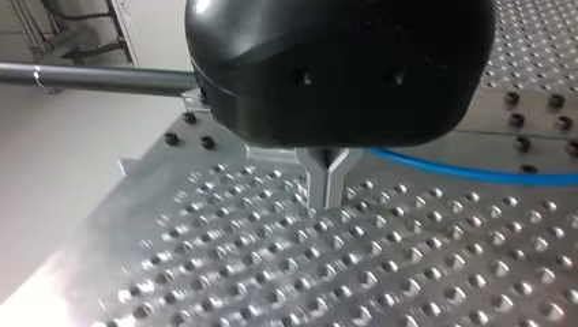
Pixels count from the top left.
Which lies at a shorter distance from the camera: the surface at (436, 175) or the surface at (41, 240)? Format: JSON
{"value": "surface at (436, 175)"}
